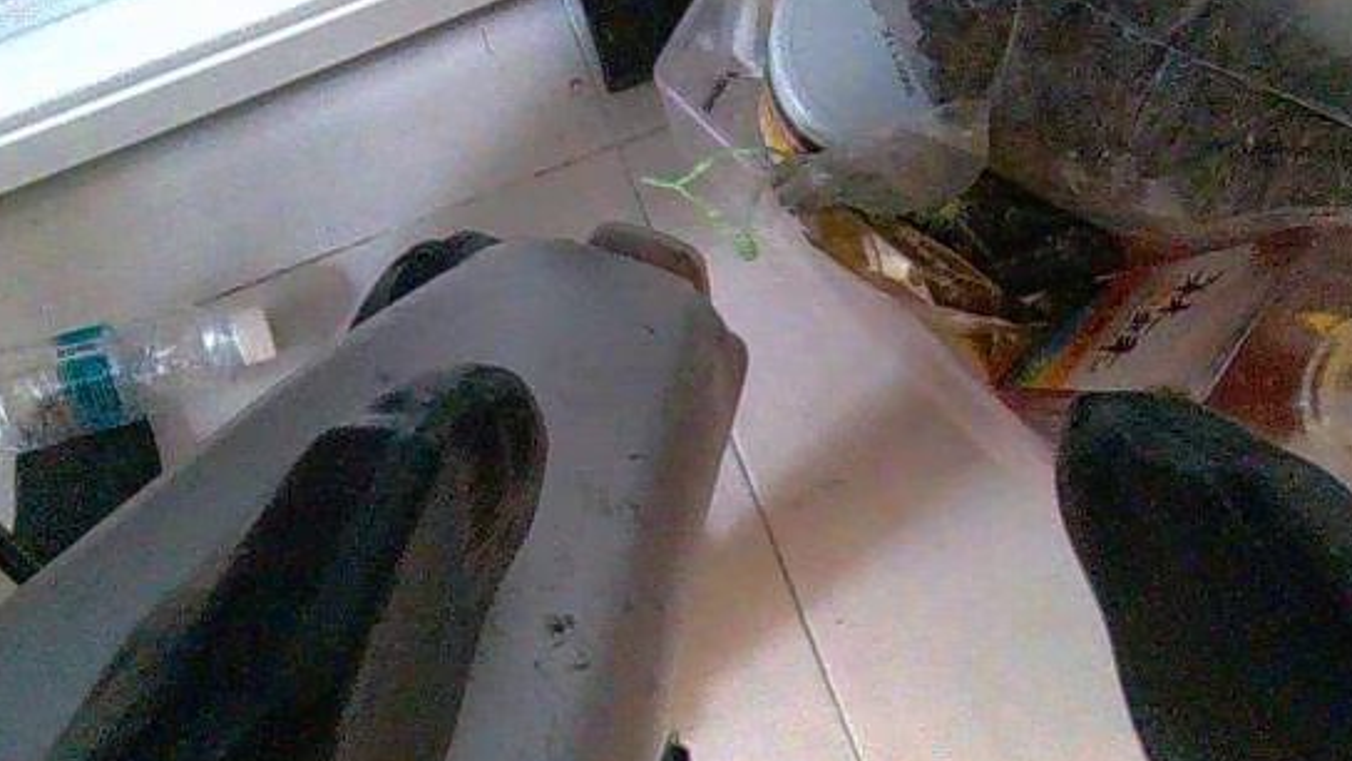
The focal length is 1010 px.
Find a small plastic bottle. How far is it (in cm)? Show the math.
Location: (83, 381)
Edge pixels: (107, 326), (132, 422)
Apparent size = sqrt((132 - 107)^2 + (422 - 326)^2) = 99 px
Physical size ≈ 5.5 cm
Distance = focal length * physical size / apparent size = 1010 * 5.5 / 99 = 56.1 cm
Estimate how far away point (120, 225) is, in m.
0.55
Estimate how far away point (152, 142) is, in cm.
55.0
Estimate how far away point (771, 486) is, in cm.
56.4
